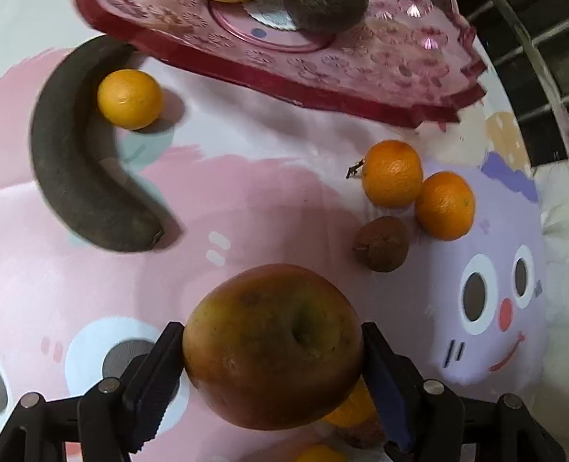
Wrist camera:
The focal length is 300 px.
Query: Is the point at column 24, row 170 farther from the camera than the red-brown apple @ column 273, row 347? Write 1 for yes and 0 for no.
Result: 1
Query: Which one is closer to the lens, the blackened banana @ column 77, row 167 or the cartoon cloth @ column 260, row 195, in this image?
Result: the blackened banana
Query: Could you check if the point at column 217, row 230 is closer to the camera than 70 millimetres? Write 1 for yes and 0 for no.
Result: 0
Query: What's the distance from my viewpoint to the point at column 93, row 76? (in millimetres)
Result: approx. 111 millimetres
